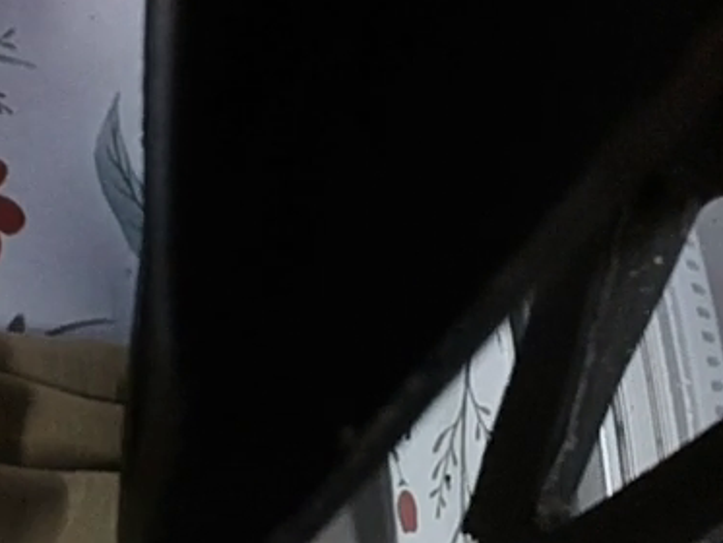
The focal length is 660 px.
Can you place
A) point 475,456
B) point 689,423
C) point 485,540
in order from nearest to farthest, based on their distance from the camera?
point 485,540
point 475,456
point 689,423

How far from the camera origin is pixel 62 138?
0.100 meters

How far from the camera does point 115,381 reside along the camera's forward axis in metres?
0.091

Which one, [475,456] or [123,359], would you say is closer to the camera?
[123,359]

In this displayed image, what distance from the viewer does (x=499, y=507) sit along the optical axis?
0.255 feet

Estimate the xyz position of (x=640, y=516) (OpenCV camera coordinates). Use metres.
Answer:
(0.029, 0.025, 0.060)

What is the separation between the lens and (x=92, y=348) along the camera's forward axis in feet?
0.298

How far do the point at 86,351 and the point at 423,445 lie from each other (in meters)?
0.071

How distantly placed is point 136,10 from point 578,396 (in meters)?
0.104

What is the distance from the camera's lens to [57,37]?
104 millimetres

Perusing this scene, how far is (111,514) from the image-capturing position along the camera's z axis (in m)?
0.083

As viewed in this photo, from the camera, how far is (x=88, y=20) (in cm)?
10.9

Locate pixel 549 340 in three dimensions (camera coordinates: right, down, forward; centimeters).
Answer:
(2.3, 0.8, 7.9)

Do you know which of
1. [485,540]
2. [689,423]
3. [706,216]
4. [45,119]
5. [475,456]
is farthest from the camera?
[706,216]

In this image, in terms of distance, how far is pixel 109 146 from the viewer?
0.345 feet

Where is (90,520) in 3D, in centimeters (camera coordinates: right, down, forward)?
(-3.7, 3.4, 8.1)

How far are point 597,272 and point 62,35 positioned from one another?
3.78 inches

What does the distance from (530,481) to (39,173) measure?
0.277 feet

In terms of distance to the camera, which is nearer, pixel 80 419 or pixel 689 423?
pixel 80 419

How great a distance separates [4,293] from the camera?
0.282 ft

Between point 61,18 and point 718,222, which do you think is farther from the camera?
point 718,222

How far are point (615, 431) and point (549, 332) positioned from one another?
0.123 meters

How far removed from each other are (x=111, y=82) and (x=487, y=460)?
88 mm
